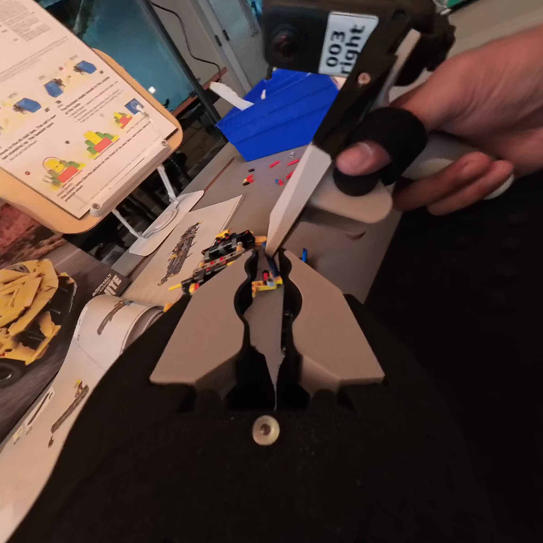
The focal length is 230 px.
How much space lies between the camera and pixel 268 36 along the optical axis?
0.161m

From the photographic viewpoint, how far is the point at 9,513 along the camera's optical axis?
0.245 meters

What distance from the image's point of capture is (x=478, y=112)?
0.119 metres

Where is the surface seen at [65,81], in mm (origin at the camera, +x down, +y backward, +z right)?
(-357, -427, -387)

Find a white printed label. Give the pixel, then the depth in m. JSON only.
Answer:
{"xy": [346, 44], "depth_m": 0.158}

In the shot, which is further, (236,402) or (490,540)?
(236,402)

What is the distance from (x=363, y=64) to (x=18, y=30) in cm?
66.5

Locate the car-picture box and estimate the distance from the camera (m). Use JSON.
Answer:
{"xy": [107, 286], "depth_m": 0.441}

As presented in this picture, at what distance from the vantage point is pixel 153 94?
3650 millimetres

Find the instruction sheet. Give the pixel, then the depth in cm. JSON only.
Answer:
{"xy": [73, 117], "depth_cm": 42.8}

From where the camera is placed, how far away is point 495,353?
115 millimetres

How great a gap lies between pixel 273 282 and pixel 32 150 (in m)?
0.502

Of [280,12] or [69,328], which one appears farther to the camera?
[69,328]

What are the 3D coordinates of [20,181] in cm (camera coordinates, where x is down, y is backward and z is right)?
(-15.3, -39.0, -42.9)

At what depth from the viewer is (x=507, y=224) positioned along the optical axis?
14.9 centimetres

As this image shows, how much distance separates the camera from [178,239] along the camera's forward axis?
0.484 metres

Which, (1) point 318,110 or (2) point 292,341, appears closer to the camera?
(2) point 292,341

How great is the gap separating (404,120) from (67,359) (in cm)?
52.9

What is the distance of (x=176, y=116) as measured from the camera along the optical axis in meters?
1.775

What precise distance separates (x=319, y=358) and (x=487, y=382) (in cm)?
10.2
